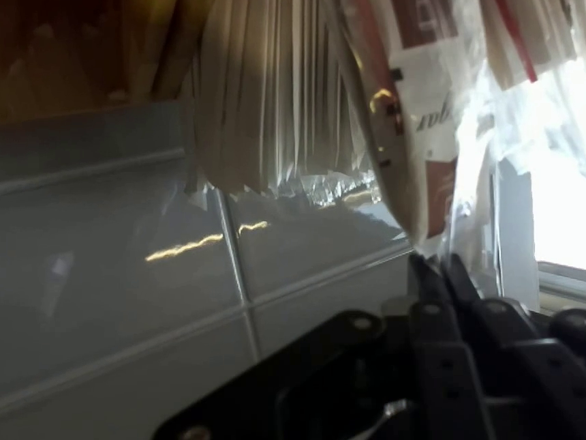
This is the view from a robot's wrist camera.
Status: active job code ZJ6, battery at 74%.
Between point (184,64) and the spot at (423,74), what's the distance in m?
About 0.121 m
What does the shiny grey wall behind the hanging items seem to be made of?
Glossy tiles
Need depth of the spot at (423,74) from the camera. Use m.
About 0.124 m
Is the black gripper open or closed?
The gripper looks closed, with its fingertips close together.
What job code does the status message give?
ZJ6
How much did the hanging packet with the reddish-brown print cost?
I can't tell its price from the photo.
